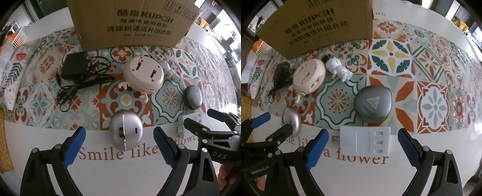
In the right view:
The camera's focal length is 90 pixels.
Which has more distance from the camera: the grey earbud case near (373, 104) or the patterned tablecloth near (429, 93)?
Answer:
The patterned tablecloth
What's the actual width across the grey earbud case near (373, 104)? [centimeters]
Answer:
About 5.3 cm
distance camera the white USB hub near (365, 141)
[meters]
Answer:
About 0.128 m
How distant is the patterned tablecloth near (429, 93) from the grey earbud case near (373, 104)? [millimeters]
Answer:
About 117 mm
